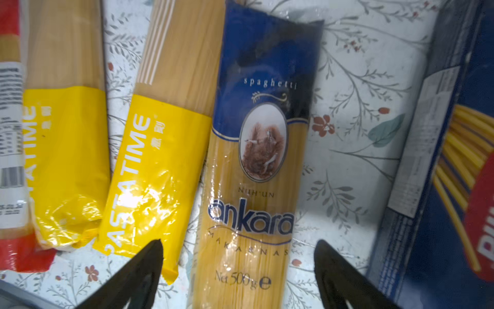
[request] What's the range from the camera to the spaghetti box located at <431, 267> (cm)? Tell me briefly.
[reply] 11 cm or so.
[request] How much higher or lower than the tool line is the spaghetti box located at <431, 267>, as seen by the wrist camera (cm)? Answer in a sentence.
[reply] It's 2 cm down.
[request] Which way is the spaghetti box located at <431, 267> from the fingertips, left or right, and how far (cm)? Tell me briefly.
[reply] Roughly 12 cm to the right.
